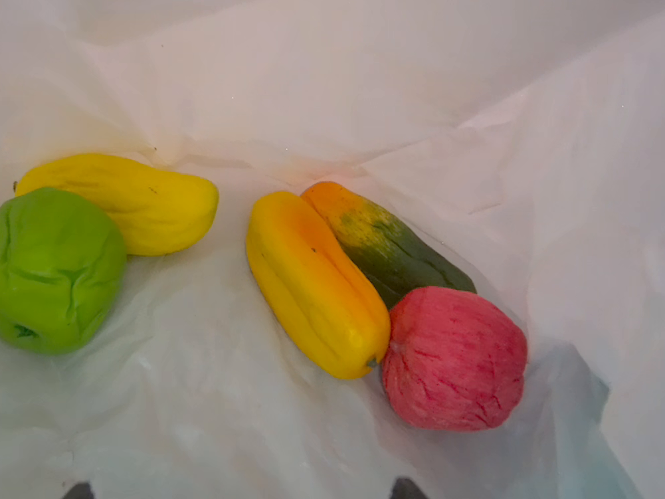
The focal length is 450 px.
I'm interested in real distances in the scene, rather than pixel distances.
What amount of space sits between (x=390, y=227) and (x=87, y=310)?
0.185m

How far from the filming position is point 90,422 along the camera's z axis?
20.1cm

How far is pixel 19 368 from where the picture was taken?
20.4 cm

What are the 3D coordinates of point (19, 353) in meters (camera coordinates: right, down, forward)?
(-0.165, 0.052, 0.209)

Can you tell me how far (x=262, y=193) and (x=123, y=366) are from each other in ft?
0.568

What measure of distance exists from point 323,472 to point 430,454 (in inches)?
2.46

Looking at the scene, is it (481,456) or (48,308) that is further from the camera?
(481,456)

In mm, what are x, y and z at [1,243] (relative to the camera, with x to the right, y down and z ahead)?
(-155, -3, 184)

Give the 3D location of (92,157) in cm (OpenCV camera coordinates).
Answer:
(-14.5, -5.2, 24.7)

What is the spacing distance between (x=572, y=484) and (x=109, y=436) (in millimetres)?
248

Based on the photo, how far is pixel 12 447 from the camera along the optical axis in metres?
0.183

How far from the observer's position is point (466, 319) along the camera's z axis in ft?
0.814

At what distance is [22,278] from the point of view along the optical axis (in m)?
0.180

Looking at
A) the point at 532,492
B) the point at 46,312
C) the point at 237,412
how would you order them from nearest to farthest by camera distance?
the point at 46,312 < the point at 237,412 < the point at 532,492

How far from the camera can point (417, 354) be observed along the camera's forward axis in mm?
240

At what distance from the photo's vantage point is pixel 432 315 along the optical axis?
0.248m

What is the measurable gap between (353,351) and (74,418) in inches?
5.69

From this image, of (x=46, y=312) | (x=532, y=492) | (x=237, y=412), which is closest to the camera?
(x=46, y=312)

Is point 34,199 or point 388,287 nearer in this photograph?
point 34,199

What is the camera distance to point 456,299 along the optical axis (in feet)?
0.840

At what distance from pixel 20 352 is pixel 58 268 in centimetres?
6.2

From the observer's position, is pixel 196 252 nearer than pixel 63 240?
No

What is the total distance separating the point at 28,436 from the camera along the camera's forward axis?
0.617 ft
